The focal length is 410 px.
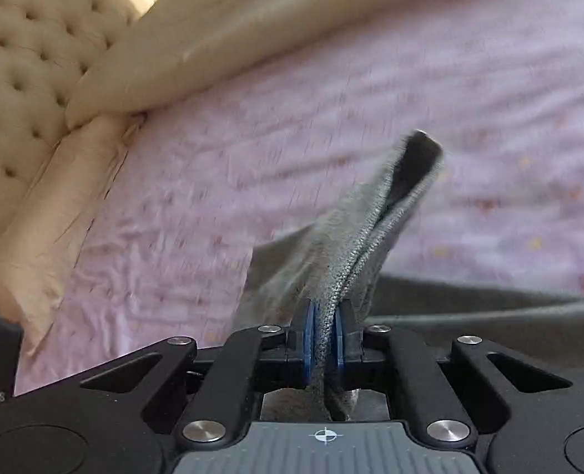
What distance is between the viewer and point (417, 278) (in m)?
0.33

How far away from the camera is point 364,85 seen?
544 mm

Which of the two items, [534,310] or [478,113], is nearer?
[534,310]

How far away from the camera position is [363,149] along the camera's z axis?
471mm

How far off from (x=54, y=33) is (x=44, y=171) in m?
0.50

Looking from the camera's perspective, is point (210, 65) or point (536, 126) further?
point (210, 65)

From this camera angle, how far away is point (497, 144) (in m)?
0.36

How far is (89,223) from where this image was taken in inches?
35.11

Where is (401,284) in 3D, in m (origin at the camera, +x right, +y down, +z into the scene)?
(0.089, 0.039, 0.335)

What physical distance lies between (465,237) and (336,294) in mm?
248

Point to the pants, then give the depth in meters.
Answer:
(374, 222), 0.132 meters

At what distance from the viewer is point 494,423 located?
0.06 metres

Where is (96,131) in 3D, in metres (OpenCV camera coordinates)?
(-0.518, -0.270, 0.988)

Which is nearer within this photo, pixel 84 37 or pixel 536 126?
pixel 536 126

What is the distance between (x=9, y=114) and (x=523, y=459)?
1.40 m

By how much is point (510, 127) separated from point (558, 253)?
151mm

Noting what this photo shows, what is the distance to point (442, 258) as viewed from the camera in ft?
1.10

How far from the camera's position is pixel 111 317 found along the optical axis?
596 mm
